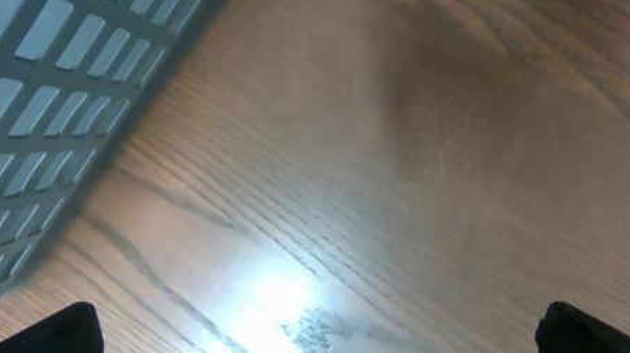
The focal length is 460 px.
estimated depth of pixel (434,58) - 29 centimeters.
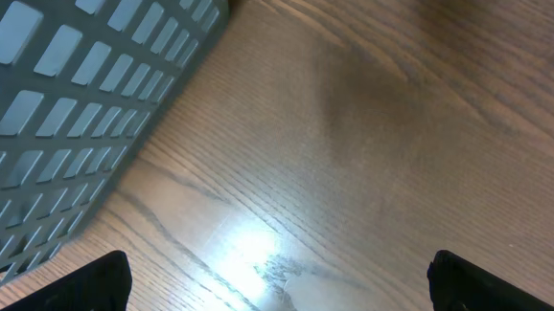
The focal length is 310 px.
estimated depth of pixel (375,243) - 28 centimeters.
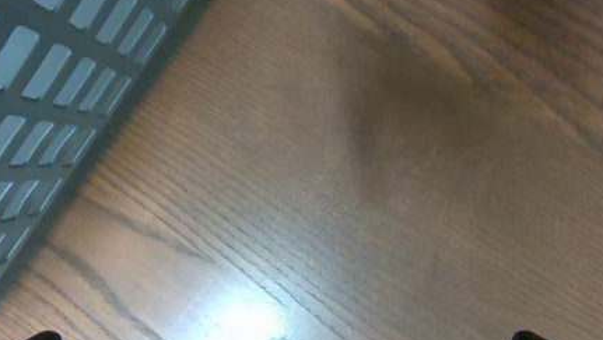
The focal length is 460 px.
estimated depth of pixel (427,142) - 29 centimeters.
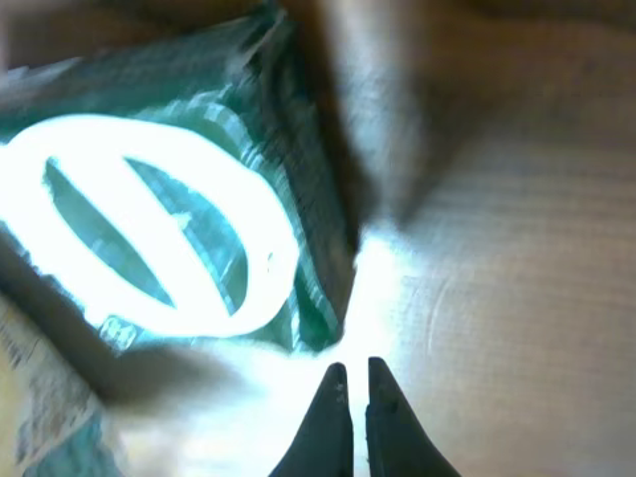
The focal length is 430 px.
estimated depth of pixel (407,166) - 9 centimeters.
